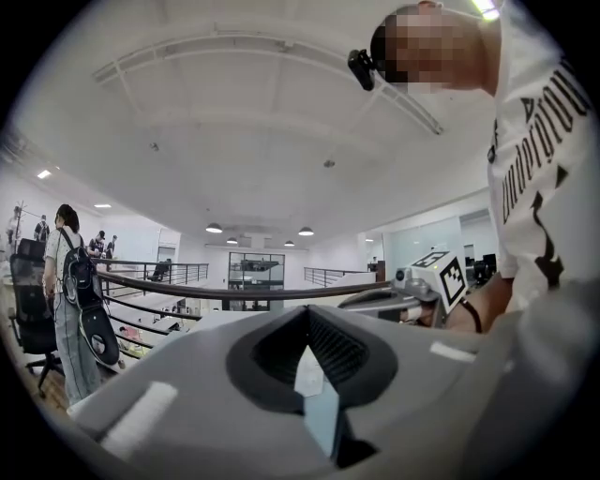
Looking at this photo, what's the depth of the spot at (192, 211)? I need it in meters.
4.592 meters
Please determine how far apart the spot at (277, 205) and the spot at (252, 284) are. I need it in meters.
4.319 meters
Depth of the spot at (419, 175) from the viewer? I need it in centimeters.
224.5 centimeters
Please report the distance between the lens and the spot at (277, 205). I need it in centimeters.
514.0 centimeters
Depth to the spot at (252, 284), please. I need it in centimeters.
685.9 centimeters
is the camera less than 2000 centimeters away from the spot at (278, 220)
Yes
